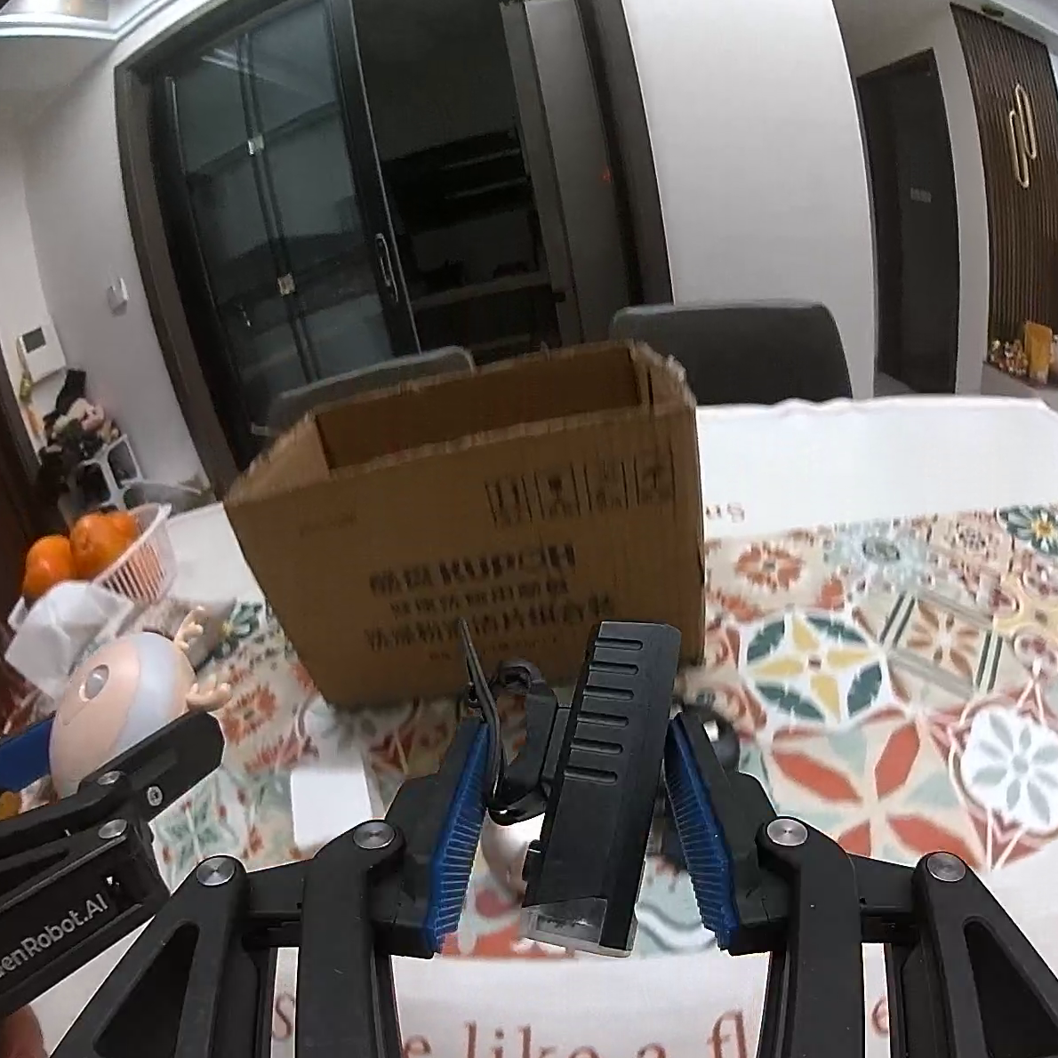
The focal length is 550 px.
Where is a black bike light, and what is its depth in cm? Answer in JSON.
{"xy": [585, 861], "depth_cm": 9.0}
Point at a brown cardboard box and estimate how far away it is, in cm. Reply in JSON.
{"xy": [525, 496], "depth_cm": 23.1}
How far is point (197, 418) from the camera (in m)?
1.414
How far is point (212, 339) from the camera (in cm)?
134.7
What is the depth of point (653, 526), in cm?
24.3
